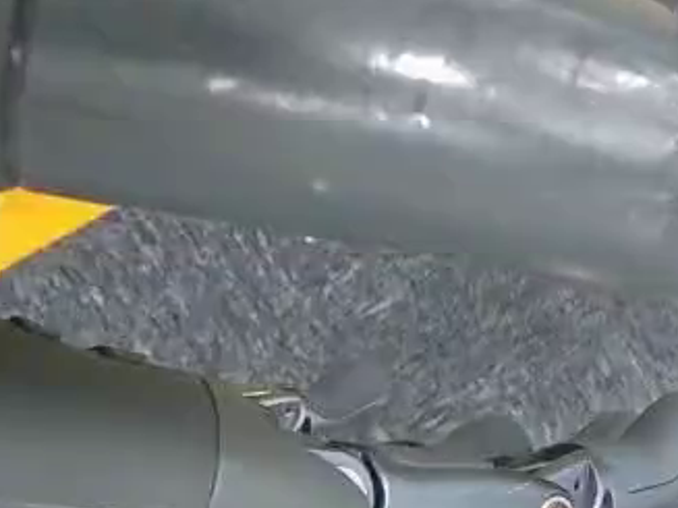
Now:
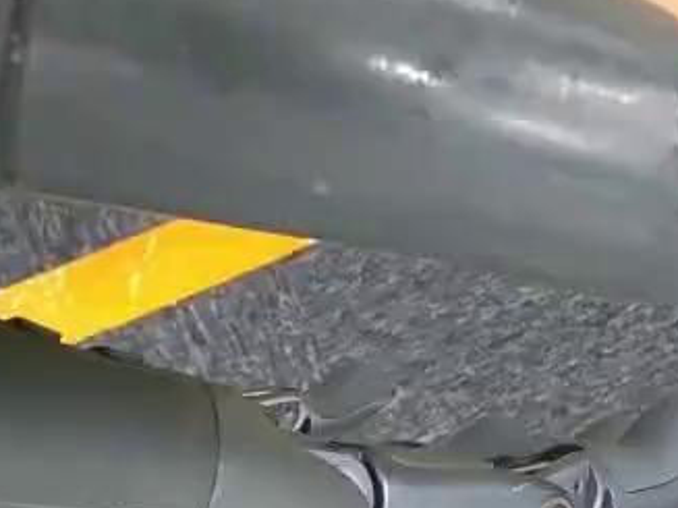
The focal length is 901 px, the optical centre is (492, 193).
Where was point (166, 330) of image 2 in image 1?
[116, 234]
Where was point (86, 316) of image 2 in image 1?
[32, 230]
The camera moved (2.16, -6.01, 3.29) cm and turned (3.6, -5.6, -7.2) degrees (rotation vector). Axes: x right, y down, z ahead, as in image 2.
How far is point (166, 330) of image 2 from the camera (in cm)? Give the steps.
In image 1: (116, 234)
Lens distortion: small
Without the rotation = (116, 234) rotated by (-3.6, 5.6, 7.2) degrees = (209, 248)
Shift in y = 248 - 330 = -82 px
Pixels from centre = 248 - 193 = 55 px
Depth = (focal length * move down - pixels from centre * move ahead) / shift = (901 * (-6.01) - 55 * 3.29) / (-82) = (-5415.01 - 180.95) / (-82) = -5595.96 / (-82) = 68.2 cm
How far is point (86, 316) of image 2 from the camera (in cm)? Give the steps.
In image 1: (32, 230)
Lens distortion: small
Without the rotation = (32, 230) rotated by (-3.6, 5.6, 7.2) degrees = (132, 234)
Shift in y = 234 - 316 = -82 px
Pixels from centre = 234 - 193 = 41 px
Depth = (focal length * move down - pixels from centre * move ahead) / shift = (901 * (-6.01) - 41 * 3.29) / (-82) = (-5415.01 - 134.89) / (-82) = -5549.9 / (-82) = 67.7 cm
